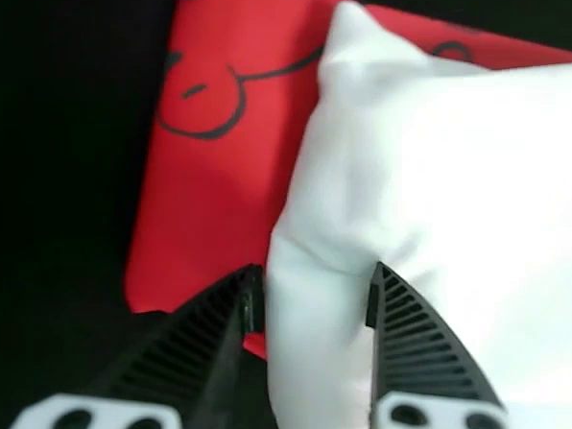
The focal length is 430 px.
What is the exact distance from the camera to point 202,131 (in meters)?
0.141

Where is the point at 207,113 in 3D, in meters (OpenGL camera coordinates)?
(-0.025, 0.033, -0.141)

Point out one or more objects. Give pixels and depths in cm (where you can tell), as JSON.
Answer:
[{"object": "red shirt", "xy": [223, 169], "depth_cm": 14.3}, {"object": "white shirt", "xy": [433, 198]}]

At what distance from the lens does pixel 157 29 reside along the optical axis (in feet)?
0.484

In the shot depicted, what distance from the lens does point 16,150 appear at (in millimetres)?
144

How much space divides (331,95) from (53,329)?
0.393ft

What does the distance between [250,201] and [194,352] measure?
0.060 m

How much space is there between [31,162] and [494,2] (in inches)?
6.76

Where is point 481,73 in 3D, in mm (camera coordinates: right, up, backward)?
(61, 44, -135)

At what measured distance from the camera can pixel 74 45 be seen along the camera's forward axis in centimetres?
14.6

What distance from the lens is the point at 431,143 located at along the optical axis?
13.2cm

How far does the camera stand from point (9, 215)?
0.145 metres

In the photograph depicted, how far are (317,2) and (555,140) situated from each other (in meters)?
0.089

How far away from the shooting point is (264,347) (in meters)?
0.150

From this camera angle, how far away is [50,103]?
14.5cm
